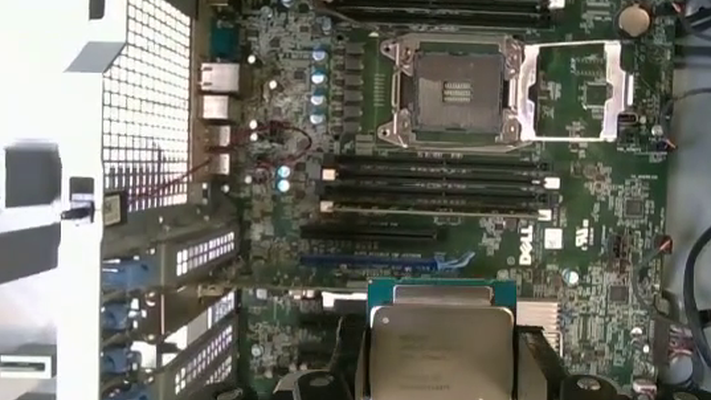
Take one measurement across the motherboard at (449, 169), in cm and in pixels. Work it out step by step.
Actual size: about 29.1 cm
Edge pixels: (232, 173), (666, 167)
Size in the image = sqrt((666 - 232)^2 + (173 - 167)^2) = 434 px
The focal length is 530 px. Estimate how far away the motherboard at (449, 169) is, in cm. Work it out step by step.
Depth = focal length * actual size / size in the image = 530 * 29.1 / 434 = 35.5 cm
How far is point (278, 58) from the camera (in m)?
0.349
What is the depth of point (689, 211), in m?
0.368
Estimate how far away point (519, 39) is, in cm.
34.6
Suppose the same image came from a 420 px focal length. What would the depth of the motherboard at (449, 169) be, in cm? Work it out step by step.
Depth = focal length * actual size / size in the image = 420 * 29.1 / 434 = 28.2 cm
